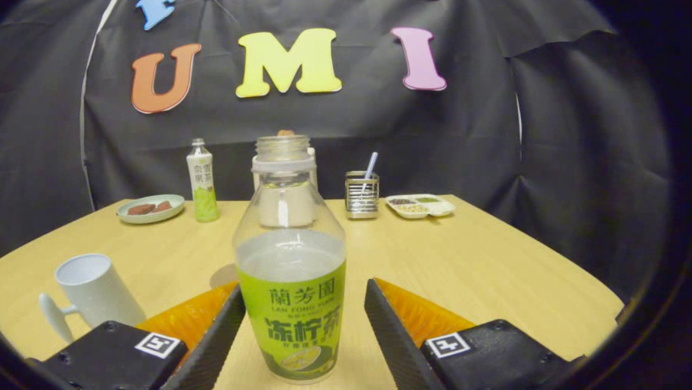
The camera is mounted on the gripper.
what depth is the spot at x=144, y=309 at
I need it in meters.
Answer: Estimated at 0.186 m.
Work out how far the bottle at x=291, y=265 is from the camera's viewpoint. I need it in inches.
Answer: Roughly 4.3 in.
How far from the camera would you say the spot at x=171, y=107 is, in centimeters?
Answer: About 64.8 cm.
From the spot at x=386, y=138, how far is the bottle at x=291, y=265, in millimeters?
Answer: The distance is about 719 mm.
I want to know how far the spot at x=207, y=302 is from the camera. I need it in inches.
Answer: Around 4.2 in.
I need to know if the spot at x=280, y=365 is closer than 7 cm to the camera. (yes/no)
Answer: no
